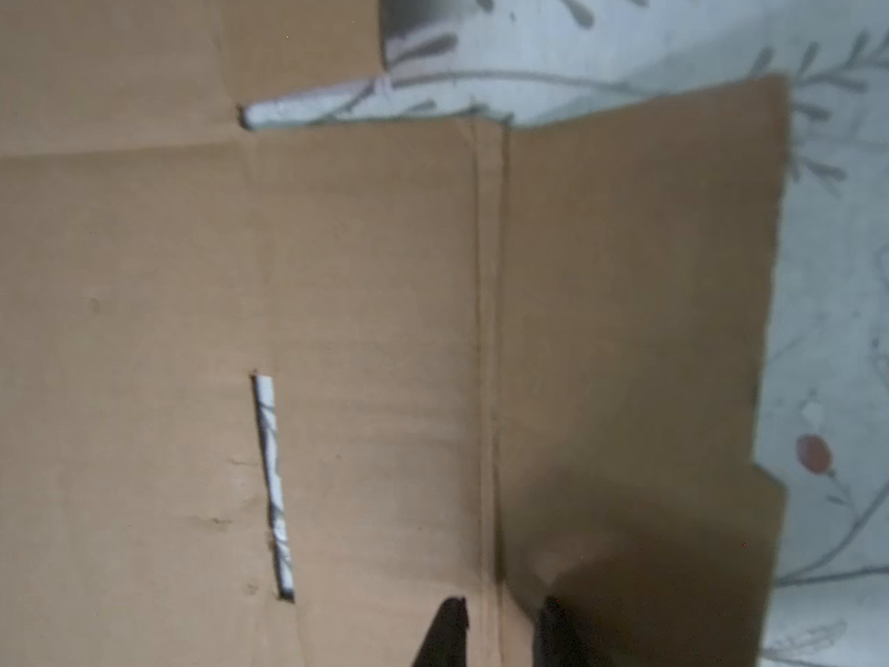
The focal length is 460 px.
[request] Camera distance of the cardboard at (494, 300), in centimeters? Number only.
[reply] 9.4
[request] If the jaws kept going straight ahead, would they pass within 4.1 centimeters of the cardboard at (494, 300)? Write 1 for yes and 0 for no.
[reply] 0
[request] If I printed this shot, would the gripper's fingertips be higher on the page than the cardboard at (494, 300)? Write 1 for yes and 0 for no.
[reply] 0
